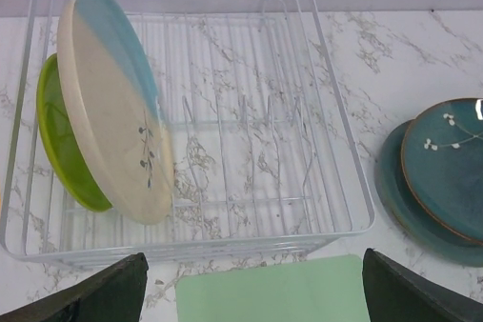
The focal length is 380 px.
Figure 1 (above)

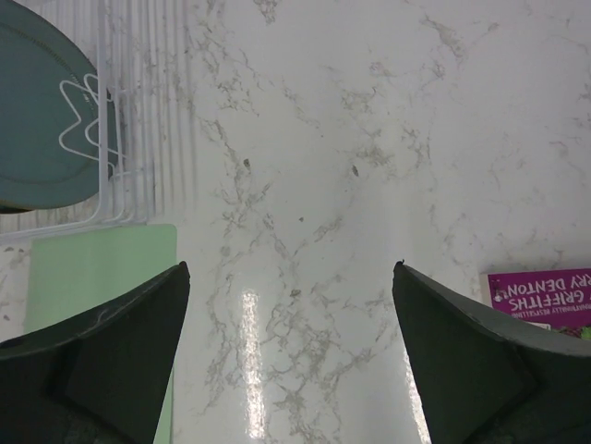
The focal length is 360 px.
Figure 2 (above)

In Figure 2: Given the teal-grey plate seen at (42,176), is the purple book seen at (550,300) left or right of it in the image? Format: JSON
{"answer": "right"}
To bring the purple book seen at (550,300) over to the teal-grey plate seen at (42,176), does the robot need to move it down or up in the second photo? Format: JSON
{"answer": "up"}
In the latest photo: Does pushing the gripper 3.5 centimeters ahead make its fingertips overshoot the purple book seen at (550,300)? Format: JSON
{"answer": false}
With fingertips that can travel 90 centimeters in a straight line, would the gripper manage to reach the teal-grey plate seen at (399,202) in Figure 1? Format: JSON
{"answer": true}
